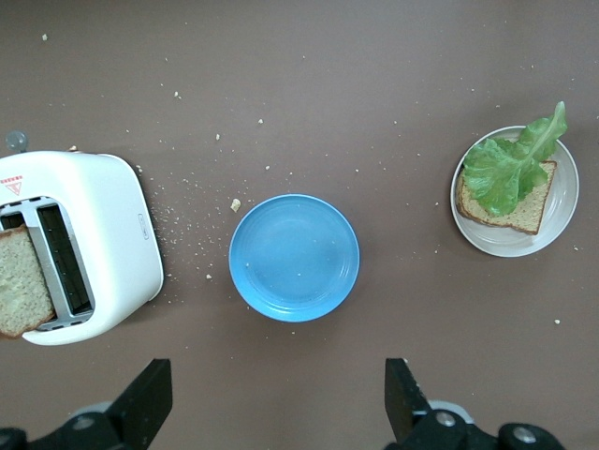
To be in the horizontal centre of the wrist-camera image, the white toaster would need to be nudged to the right.
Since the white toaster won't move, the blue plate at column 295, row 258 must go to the left in the image to meet it.
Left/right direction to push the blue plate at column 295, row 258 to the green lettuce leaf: right.
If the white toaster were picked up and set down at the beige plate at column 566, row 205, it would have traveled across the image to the right.
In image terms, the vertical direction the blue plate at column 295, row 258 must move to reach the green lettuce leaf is up.
